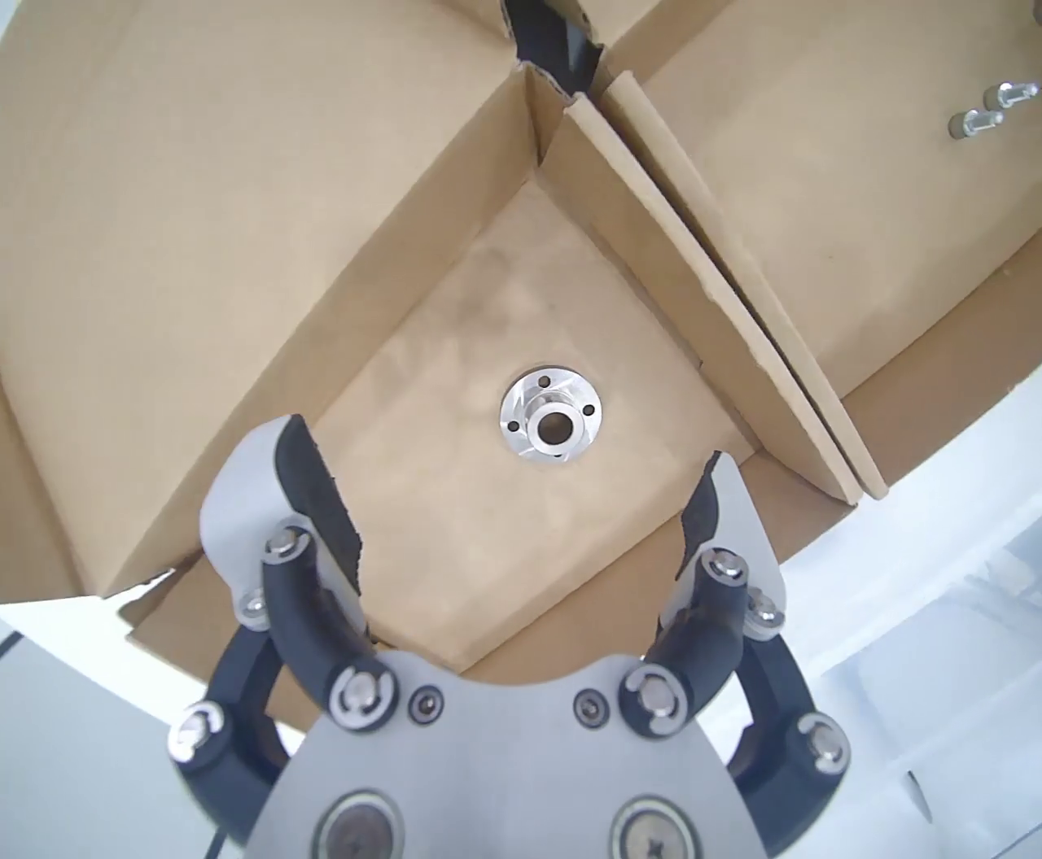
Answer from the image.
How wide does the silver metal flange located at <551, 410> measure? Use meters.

Best guess: 0.056 meters.

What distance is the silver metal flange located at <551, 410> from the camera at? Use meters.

It's about 0.196 meters away.

